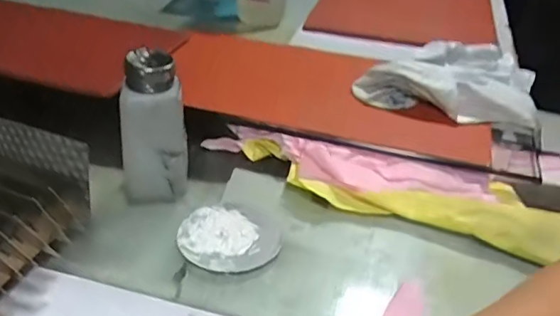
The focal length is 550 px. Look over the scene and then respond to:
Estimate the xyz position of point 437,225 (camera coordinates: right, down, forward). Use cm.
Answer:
(13.9, 6.0, 49.0)

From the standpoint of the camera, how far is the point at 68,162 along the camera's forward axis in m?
0.396

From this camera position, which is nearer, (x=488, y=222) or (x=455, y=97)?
(x=488, y=222)

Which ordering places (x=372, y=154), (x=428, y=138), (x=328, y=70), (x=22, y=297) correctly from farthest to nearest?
(x=328, y=70), (x=428, y=138), (x=372, y=154), (x=22, y=297)

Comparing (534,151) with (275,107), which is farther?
(275,107)

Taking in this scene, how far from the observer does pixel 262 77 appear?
30.68 inches

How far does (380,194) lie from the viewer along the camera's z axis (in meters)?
0.513

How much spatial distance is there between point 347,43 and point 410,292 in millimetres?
482

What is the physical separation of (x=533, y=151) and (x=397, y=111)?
149mm

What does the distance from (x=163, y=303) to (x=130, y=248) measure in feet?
0.263

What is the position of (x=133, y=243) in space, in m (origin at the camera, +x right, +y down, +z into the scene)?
(-0.123, 0.071, 0.463)

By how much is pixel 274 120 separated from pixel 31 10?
1.159ft

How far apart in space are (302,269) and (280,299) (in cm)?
3.5

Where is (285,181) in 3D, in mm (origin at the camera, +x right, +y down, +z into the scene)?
(5, 23, 532)

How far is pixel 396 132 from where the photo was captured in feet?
2.110

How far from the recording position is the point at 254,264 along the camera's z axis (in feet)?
1.427

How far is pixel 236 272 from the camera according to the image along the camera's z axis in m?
0.429

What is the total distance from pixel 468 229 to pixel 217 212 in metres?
0.218

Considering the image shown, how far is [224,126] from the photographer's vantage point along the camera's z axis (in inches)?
23.83

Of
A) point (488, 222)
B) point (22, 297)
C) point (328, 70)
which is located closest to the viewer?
point (22, 297)

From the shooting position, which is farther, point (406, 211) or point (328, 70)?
point (328, 70)

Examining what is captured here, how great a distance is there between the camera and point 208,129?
61.4 centimetres

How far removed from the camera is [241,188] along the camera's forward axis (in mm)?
527
